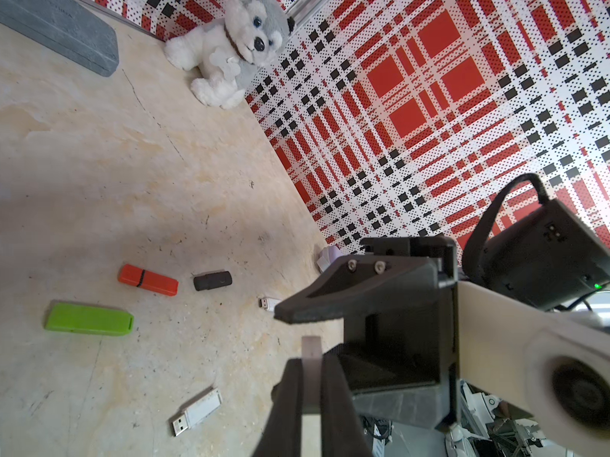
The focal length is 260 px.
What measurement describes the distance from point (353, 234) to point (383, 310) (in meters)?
0.68

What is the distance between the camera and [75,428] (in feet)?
0.63

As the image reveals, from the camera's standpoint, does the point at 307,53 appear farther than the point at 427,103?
Yes

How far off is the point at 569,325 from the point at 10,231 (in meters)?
0.36

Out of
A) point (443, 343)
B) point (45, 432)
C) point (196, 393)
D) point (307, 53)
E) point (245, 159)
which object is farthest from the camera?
point (307, 53)

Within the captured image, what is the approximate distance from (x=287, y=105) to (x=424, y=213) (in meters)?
0.49

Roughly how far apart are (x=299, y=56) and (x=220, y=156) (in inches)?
16.60

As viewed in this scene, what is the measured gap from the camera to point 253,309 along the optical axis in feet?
1.26

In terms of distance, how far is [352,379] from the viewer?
0.14 m

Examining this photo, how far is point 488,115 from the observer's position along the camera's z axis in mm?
607

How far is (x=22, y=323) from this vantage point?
0.635ft

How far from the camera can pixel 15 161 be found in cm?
23.2

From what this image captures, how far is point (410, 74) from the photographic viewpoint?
0.64m

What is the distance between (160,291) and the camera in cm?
28.0

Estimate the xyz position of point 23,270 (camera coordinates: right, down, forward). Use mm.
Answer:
(-220, 30, 206)

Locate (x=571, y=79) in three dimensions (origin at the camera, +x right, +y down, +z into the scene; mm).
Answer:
(583, -307, 543)

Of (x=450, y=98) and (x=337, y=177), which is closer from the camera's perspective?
(x=450, y=98)
